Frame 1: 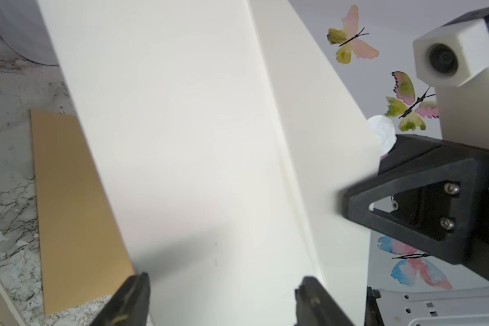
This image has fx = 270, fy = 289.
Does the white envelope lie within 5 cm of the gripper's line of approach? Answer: Yes.
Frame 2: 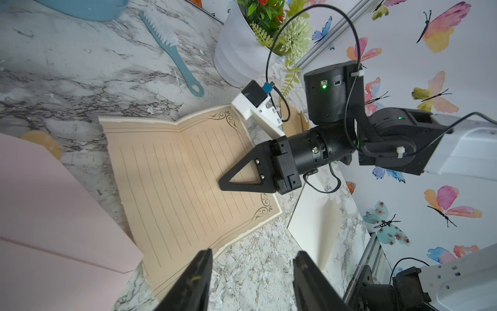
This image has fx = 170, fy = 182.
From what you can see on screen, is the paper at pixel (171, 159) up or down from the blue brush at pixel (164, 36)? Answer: Down.
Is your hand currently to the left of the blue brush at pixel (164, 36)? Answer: No.
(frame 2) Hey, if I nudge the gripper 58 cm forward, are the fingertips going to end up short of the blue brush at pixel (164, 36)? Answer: No.
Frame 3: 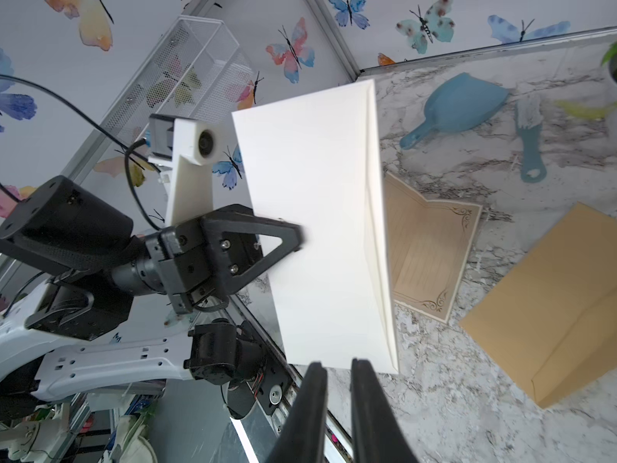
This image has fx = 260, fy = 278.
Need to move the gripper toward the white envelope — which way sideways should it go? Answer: Left.
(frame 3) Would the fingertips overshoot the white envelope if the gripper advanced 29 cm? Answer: Yes.
